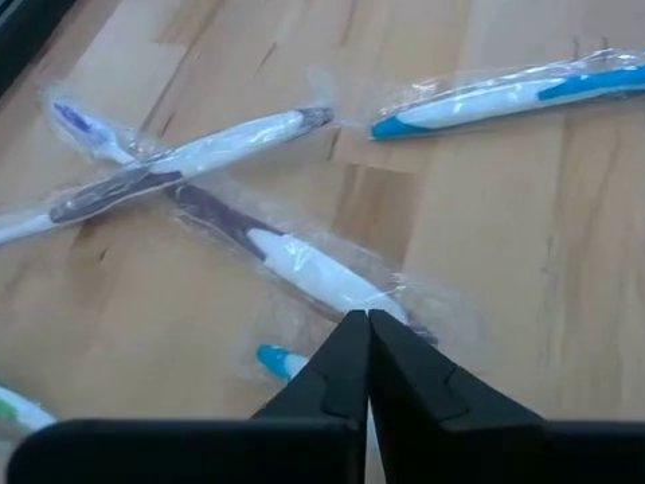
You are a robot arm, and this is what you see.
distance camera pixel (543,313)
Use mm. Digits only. 129
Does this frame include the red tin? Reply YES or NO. NO
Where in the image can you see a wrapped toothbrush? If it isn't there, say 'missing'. (290,258)
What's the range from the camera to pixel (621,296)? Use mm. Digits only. 127
